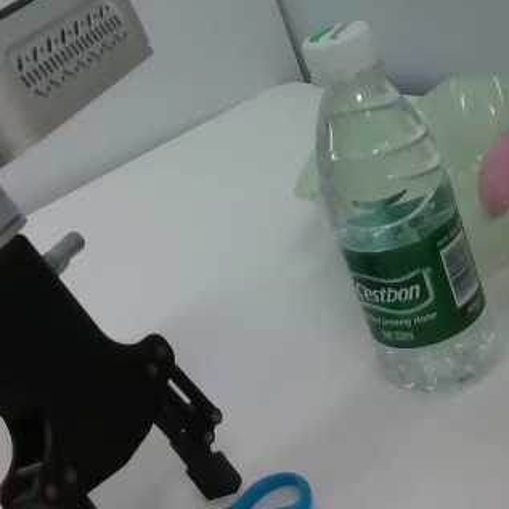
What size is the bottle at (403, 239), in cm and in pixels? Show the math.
True size ≈ 18.0 cm
Endpoints: (330, 28), (454, 384)
Apparent size = sqrt((454 - 330)^2 + (384 - 28)^2) = 377 px
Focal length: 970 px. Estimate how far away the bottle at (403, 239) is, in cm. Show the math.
Distance from the camera = focal length * true size / apparent size = 970 * 18.0 / 377 = 46.3 cm
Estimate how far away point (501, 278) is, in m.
0.542
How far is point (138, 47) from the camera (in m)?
0.368
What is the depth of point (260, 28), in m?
1.026
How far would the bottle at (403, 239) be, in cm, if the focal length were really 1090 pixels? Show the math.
Distance from the camera = focal length * true size / apparent size = 1090 * 18.0 / 377 = 52.0 cm
